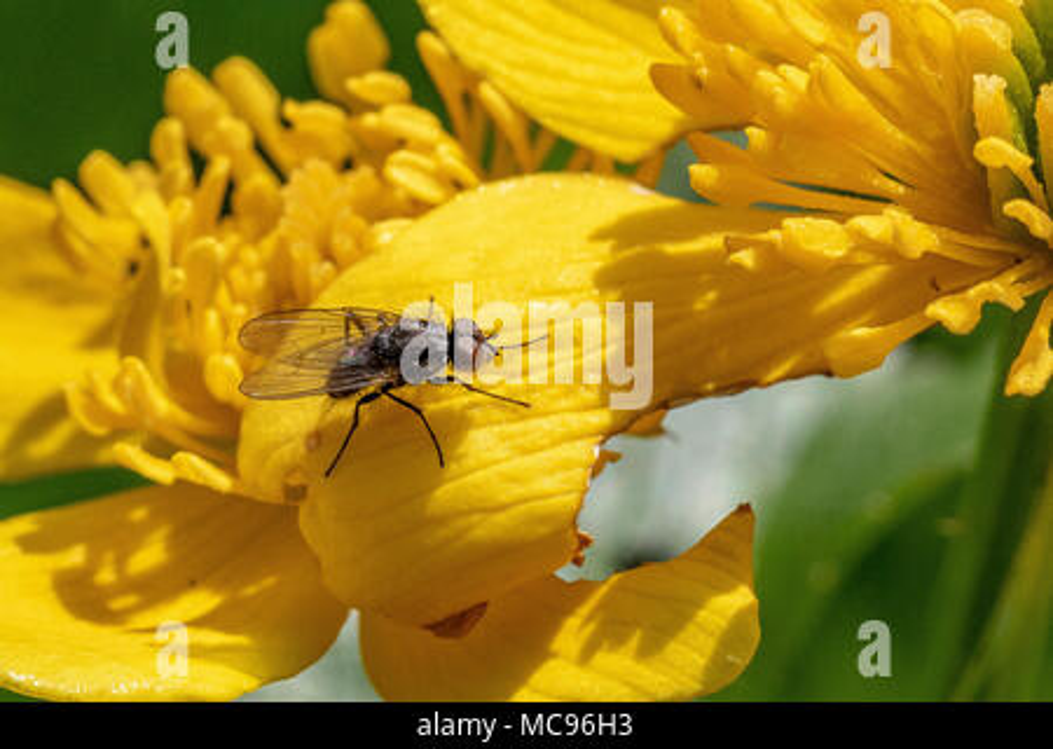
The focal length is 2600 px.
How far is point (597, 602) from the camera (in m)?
0.06
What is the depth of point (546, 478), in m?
0.06
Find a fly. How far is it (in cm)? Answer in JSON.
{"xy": [361, 359], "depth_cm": 6.3}
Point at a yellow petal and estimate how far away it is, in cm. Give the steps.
Position in the image: (555, 441)
Edge pixels: (267, 497), (941, 258)
Span in the image = √((941 - 267)² + (497 - 258)²) = 715 px
Actual span ≈ 1.7 cm
Distance = focal length × actual span / span in the image = 2600 × 1.7 / 715 = 6.2 cm
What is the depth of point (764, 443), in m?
0.08
